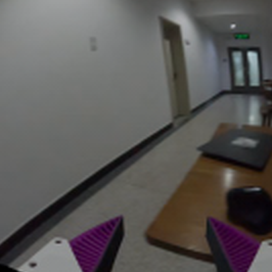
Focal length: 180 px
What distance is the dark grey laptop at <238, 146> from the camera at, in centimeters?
54.0 centimeters.
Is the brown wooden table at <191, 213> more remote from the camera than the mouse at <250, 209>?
Yes.
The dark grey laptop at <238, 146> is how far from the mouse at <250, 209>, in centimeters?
34.4 centimeters.
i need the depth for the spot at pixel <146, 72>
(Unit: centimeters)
249.7 centimeters.
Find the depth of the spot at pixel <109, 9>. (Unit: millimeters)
1735 millimeters.
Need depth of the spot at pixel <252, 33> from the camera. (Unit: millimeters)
4557 millimeters.
